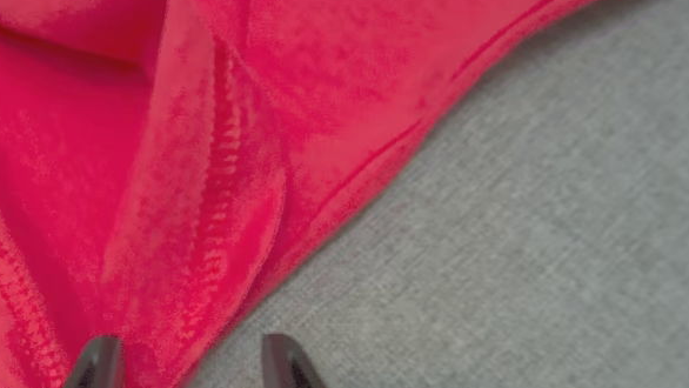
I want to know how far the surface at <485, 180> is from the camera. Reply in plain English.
The camera sees the surface at <485, 180> at a depth of 0.140 m.
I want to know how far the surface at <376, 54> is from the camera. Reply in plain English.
The camera sees the surface at <376, 54> at a depth of 0.149 m.
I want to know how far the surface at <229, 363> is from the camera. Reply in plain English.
The camera sees the surface at <229, 363> at a depth of 0.120 m.
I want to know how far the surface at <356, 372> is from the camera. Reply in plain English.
The camera sees the surface at <356, 372> at a depth of 0.122 m.
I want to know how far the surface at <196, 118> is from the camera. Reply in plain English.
The camera sees the surface at <196, 118> at a depth of 0.125 m.
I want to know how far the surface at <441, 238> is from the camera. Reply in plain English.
The camera sees the surface at <441, 238> at a depth of 0.134 m.
